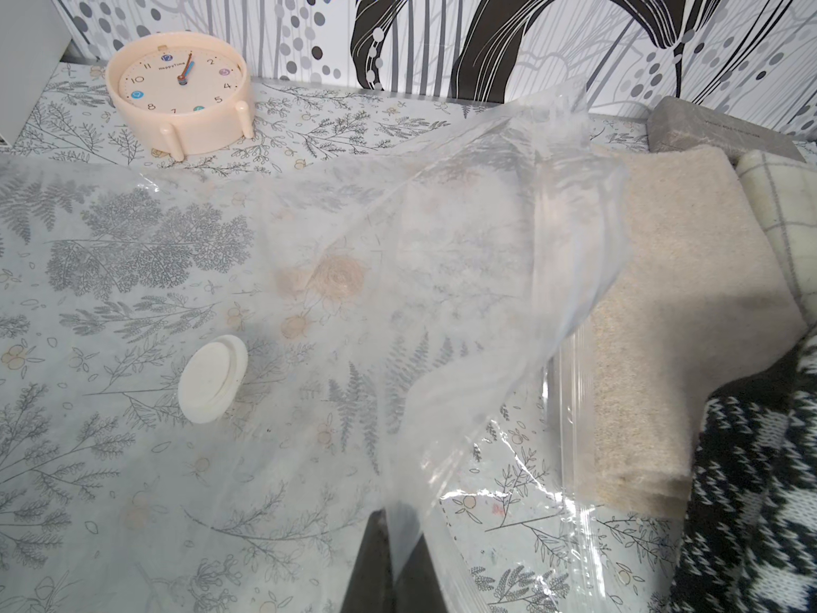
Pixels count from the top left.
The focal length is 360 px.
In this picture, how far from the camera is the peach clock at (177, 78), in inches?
13.3

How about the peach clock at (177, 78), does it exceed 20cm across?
no

